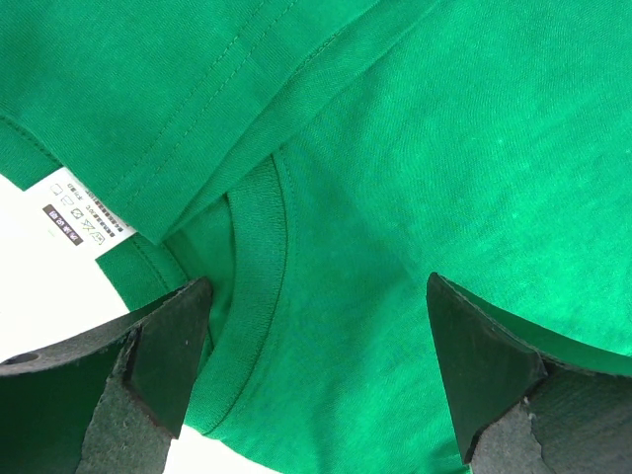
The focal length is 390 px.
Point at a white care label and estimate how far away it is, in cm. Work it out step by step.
Location: (77, 217)
Edges: (38, 183), (110, 248)
Span in pixels = sqrt((110 - 38)^2 + (248 - 183)^2) = 97 px
Real span: about 3.3 cm
Depth = focal length * real span / span in pixels = 390 * 3.3 / 97 = 13.3 cm
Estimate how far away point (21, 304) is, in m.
0.150
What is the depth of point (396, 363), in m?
0.170
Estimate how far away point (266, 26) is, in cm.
12.1
